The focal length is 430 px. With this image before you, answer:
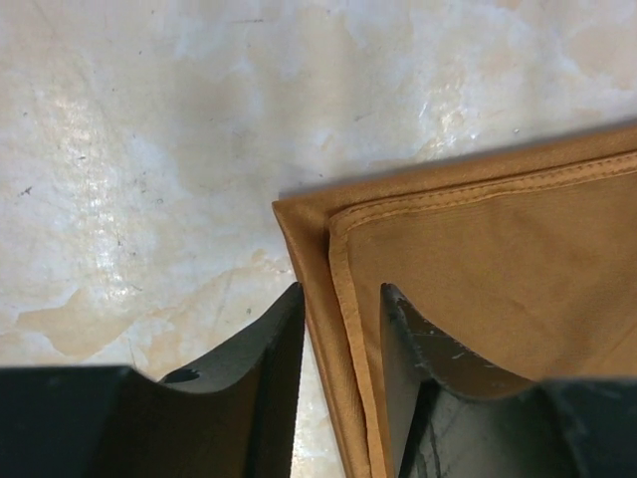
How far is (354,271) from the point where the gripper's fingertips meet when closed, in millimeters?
29

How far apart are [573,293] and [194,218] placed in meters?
0.171

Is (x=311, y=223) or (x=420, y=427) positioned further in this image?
(x=311, y=223)

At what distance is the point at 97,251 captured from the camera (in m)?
0.167

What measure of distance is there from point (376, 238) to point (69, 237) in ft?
0.381

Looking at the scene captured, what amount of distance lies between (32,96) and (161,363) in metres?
0.113

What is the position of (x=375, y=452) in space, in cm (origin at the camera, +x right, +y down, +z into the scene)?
(2.9, 10.6, 21.2)

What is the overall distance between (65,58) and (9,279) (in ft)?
0.282

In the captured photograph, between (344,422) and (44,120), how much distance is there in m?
0.171

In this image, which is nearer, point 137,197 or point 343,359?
point 137,197

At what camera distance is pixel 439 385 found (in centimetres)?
6.3

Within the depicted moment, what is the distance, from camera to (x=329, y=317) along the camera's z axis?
0.179m

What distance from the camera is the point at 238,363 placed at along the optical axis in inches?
3.22

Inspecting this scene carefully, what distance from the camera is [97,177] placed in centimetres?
15.6

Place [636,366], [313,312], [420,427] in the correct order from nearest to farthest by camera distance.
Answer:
[420,427], [313,312], [636,366]

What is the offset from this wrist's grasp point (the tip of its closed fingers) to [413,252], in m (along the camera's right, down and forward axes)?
(0.031, -0.014, 0.029)

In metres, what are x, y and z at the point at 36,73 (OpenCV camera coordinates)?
(-0.090, -0.053, 0.141)

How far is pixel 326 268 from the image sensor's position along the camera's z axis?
6.93 inches

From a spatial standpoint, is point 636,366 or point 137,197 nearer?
point 137,197

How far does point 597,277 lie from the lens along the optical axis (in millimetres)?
190

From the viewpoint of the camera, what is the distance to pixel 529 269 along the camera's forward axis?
186 mm

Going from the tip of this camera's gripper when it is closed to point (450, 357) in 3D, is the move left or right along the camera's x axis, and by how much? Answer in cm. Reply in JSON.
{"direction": "right", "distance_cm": 1.8}

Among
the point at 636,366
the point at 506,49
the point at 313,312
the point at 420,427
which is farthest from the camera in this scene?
the point at 636,366

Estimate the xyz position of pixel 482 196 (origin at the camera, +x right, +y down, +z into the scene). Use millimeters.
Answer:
(66, -17, 170)

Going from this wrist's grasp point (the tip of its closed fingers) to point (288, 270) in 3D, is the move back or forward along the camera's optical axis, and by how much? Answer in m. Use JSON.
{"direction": "forward", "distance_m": 0.028}

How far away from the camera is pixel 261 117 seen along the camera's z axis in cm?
15.2

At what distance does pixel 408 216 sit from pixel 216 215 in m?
0.075
